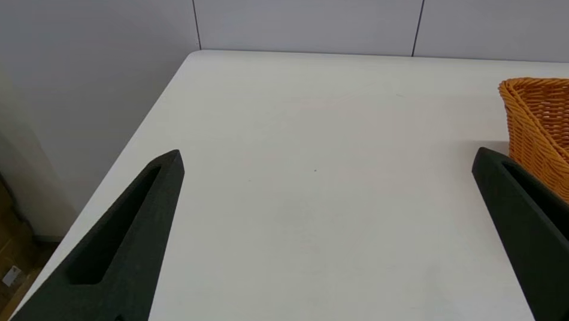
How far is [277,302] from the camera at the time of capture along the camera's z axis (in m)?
0.31

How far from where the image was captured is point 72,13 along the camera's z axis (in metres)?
0.68

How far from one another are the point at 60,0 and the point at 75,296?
73.8 cm

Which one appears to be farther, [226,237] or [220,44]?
[220,44]

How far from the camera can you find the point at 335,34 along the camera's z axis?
0.67 meters

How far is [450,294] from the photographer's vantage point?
12.33 inches

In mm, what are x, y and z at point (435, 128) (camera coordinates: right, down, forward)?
(202, -42, 508)

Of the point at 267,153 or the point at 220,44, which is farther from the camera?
the point at 220,44

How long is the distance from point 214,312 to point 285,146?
225mm

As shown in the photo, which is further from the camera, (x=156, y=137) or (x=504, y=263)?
(x=156, y=137)

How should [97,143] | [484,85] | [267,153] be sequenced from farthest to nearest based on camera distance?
[97,143], [484,85], [267,153]

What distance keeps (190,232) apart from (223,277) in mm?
61

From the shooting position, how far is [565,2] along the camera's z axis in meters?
0.60

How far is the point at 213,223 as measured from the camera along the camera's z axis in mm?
375

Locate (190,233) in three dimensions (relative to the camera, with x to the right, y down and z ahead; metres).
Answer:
(-0.087, 0.069, 0.364)

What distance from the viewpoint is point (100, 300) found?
0.227ft

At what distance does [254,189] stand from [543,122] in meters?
0.36

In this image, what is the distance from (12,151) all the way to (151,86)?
16.55 inches

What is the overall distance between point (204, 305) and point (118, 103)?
59.2 cm

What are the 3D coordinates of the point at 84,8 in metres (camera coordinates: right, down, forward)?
(-0.331, -0.251, 0.669)

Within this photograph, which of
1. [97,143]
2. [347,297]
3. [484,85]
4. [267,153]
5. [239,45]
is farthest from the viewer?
[97,143]

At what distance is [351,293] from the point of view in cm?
31.5

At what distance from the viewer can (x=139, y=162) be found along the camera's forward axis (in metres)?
0.45
